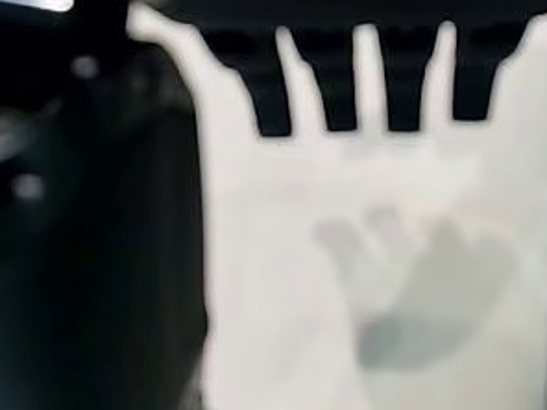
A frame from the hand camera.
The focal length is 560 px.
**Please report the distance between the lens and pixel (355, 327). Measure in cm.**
About 23.1 cm

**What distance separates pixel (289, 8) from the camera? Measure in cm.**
About 6.8 cm

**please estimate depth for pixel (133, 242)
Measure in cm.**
About 8.2 cm

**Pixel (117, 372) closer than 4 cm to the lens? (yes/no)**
No

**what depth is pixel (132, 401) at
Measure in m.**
About 0.090 m

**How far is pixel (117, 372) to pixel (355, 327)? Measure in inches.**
About 6.2 in

